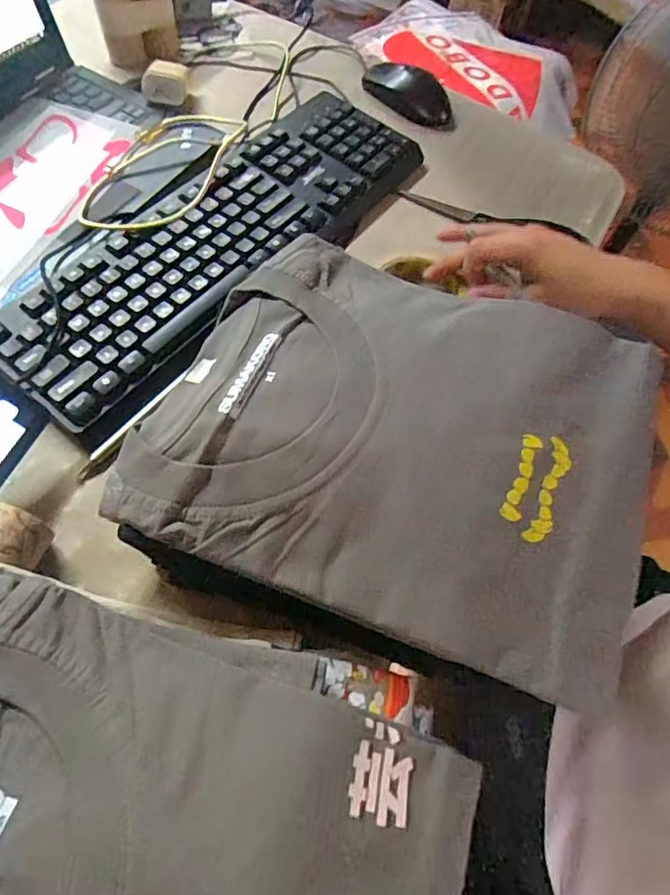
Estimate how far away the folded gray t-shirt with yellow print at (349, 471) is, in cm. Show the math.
Edges: (112, 463), (619, 671)
Physical span: about 32.5 cm
Span in the image = sqrt((619 - 112)^2 + (671 - 463)^2) = 548 px
Focal length: about 560 px
Distance = focal length * physical span / span in the image = 560 * 32.5 / 548 = 33.2 cm
